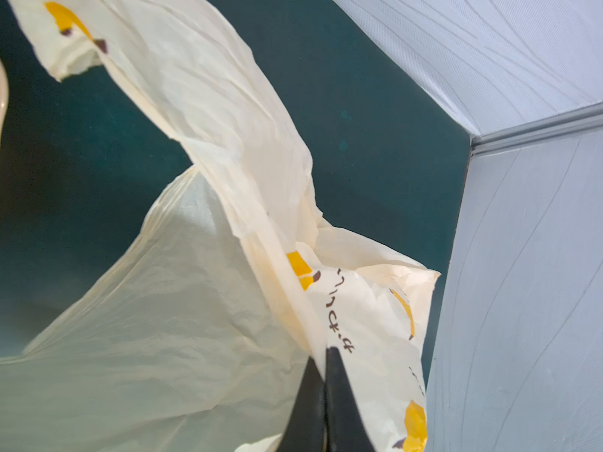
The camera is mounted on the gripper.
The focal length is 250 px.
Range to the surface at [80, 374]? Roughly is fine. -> Depth: 24 centimeters.
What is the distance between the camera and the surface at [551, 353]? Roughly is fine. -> Looks like 35 centimeters.
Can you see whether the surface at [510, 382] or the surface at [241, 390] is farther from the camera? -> The surface at [510, 382] is further away.
